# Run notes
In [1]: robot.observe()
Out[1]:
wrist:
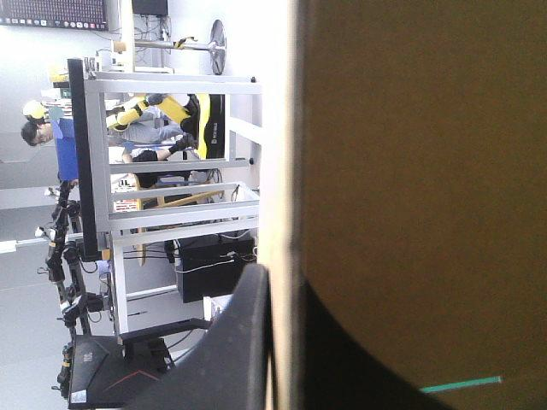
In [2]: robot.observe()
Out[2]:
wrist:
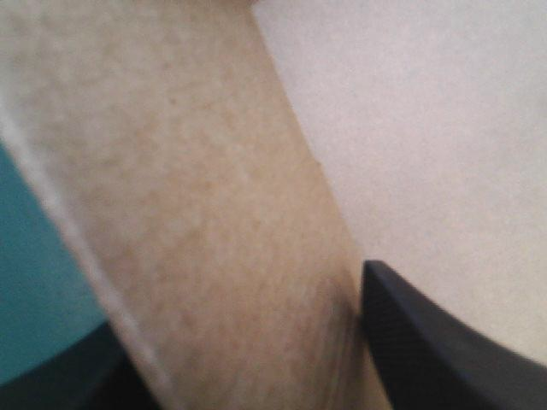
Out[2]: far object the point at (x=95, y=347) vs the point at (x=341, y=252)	The point at (x=341, y=252).
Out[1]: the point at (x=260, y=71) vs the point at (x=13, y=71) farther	The point at (x=13, y=71).
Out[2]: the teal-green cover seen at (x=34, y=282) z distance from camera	0.17m.
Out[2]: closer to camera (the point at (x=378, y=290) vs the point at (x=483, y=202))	The point at (x=378, y=290).
